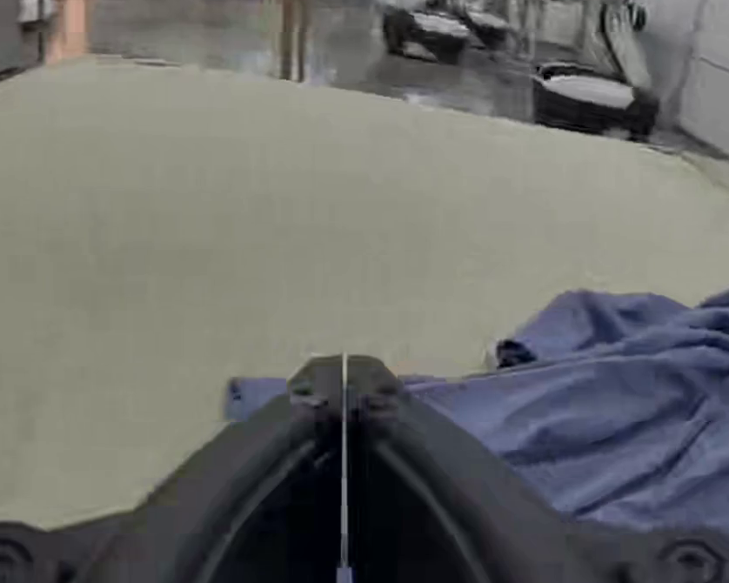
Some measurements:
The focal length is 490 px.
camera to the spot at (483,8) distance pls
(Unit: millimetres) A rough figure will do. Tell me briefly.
4346 mm, roughly.

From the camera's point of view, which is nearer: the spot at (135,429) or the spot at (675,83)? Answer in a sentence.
The spot at (135,429) is closer.

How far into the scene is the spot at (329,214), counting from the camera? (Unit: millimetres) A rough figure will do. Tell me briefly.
Estimated at 593 mm.

